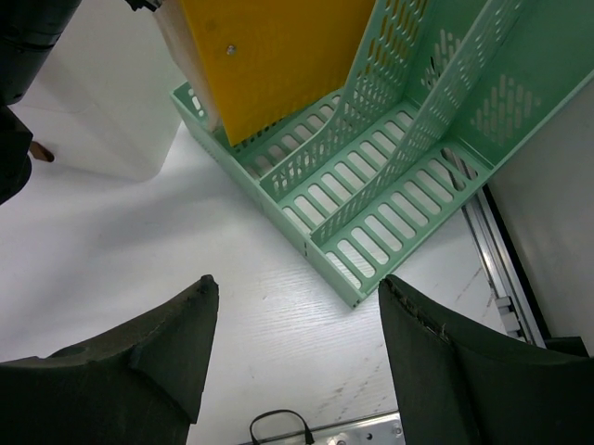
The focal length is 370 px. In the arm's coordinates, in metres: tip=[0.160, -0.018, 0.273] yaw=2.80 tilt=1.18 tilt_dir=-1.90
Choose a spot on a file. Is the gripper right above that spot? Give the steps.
File: pixel (278, 56)
Spot straight below the gripper: (309, 327)
Error right in the picture: about -0.018 m
Error up in the picture: about 0.206 m
Picture right, in the arm's axes = (cos(yaw), sin(yaw)) = (cos(2.80), sin(2.80)) = (-0.942, 0.335)
Picture up, in the arm's axes = (-sin(yaw), cos(yaw)) = (-0.335, -0.942)
Move = error right * picture right + error up * picture up = -0.018 * (-0.942, 0.335) + 0.206 * (-0.335, -0.942) = (-0.052, -0.200) m
Target = tip + move = (0.160, -0.018) + (-0.052, -0.200) = (0.108, -0.218) m
Length of the move = sqrt((-0.052)^2 + (-0.200)^2) = 0.207 m
Lined up (within 0.02 m)? 0.207 >= 0.02, so no
